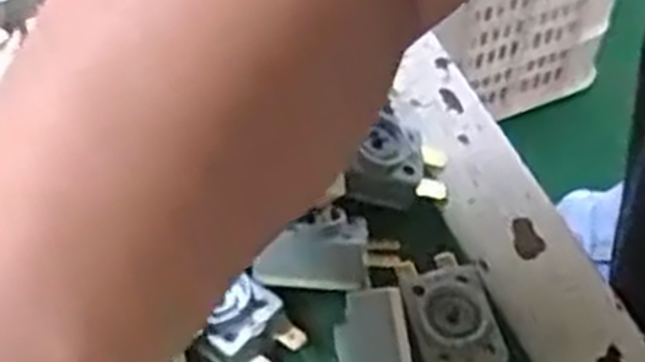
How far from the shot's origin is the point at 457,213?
1.254 ft

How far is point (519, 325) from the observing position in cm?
35.3

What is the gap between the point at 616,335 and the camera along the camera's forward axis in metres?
0.353

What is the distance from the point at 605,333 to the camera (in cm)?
35.3

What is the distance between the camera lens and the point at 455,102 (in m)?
0.414

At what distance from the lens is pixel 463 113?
0.409 metres

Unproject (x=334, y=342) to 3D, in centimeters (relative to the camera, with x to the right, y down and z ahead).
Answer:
(0.4, 5.4, 34.1)

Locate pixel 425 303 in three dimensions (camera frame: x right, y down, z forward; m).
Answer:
(0.034, 0.041, 0.343)

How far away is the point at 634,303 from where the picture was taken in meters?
0.354

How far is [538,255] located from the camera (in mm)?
371

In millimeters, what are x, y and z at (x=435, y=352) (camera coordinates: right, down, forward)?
(36, 55, 334)

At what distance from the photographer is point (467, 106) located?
41.0 centimetres
